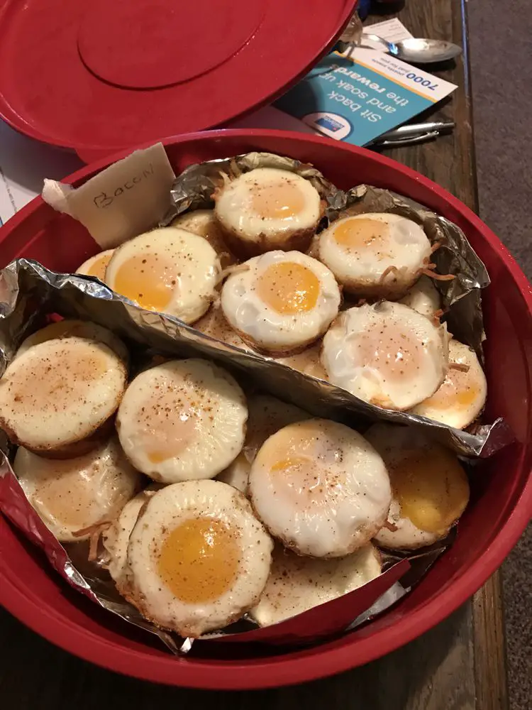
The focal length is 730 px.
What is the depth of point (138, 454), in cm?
39.9
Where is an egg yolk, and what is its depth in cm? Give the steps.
Position in the image: (430, 488)
Edges: (413, 451), (447, 527)
Size in pixels = sqrt((447 - 413)^2 + (527 - 451)^2) = 83 px
Actual size ≈ 4.7 cm
Distance from the camera = focal length * actual size / size in pixels = 730 * 4.7 / 83 = 41.3 cm
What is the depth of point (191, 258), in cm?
44.9
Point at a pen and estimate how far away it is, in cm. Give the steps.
Position in the image: (413, 133)
Edges: (367, 144), (455, 123)
Size in pixels = sqrt((455 - 367)^2 + (144 - 123)^2) = 90 px
Actual size ≈ 7.0 cm
Distance from the camera = focal length * actual size / size in pixels = 730 * 7.0 / 90 = 56.8 cm
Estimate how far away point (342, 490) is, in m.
0.385
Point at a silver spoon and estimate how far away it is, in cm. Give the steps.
Position in the image: (418, 49)
Edges: (362, 41), (460, 53)
Size in pixels = sqrt((460 - 362)^2 + (53 - 41)^2) = 99 px
Actual size ≈ 8.2 cm
Distance from the camera = focal length * actual size / size in pixels = 730 * 8.2 / 99 = 60.5 cm
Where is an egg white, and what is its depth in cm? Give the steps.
Position in the image: (154, 537)
Edges: (170, 628), (223, 483)
Size in pixels = sqrt((223 - 170)^2 + (628 - 483)^2) = 154 px
Actual size ≈ 7.9 cm
Distance from the camera = focal length * actual size / size in pixels = 730 * 7.9 / 154 = 37.4 cm
